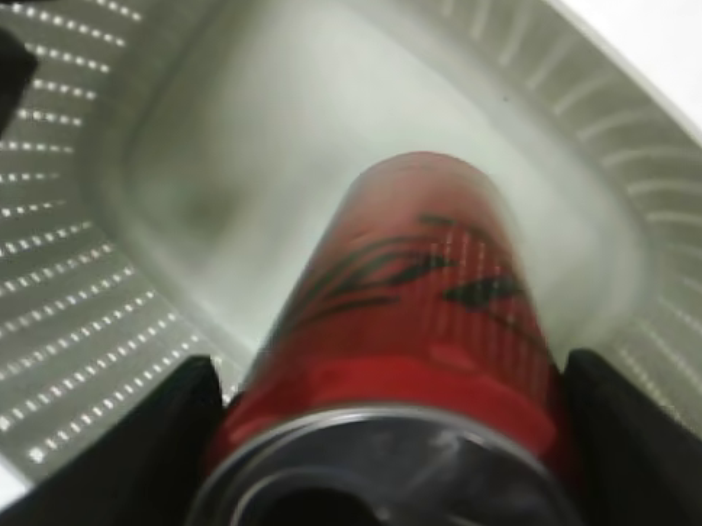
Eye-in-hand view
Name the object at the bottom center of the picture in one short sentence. It is a can.
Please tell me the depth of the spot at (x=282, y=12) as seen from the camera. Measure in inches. about 11.1 inches
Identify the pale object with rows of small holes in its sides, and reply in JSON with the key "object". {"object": "plastic basket"}
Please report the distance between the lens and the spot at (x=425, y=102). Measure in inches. about 11.0 inches
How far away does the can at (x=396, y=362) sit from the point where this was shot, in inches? about 3.6 inches
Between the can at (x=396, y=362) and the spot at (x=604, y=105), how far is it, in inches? about 7.5 inches
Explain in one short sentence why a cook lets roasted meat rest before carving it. Resting helps the meat keep its juices when it is cut.
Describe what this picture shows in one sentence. A red can with black markings and a silver-colored end is seen up close above a pale plastic basket with rows of holes or slots in its sides.
